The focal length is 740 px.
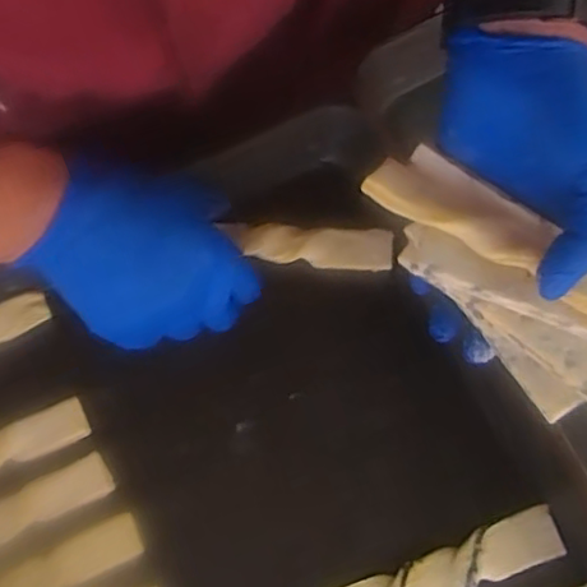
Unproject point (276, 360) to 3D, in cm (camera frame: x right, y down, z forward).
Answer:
(-1.1, 4.2, 46.5)

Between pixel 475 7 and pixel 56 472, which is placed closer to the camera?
pixel 475 7

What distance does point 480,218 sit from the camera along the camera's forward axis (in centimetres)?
34.7

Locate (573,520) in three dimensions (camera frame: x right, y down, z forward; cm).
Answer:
(15.6, 12.6, 40.9)

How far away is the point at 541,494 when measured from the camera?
1.378 ft

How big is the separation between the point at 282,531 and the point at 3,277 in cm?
23.6

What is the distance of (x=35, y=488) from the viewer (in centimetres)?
45.5

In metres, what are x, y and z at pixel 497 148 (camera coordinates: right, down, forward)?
(0.091, -0.065, 0.332)

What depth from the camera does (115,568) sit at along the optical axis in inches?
17.39

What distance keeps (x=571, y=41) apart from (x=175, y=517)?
1.091 feet

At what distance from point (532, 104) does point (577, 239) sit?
0.199 feet

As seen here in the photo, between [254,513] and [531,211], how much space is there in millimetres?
236

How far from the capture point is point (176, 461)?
0.455m

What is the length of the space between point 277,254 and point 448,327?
0.138m

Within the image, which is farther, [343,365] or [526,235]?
[343,365]

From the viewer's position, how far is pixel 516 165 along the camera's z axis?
329 millimetres

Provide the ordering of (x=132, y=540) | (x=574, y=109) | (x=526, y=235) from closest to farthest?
(x=574, y=109) < (x=526, y=235) < (x=132, y=540)

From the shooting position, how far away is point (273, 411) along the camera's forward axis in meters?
0.458

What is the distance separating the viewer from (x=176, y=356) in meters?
0.471

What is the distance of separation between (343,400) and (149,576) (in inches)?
6.07

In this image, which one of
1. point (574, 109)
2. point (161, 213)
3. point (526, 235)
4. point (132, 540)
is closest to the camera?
point (574, 109)

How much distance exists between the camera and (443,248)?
34.3 centimetres

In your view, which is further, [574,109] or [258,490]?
[258,490]
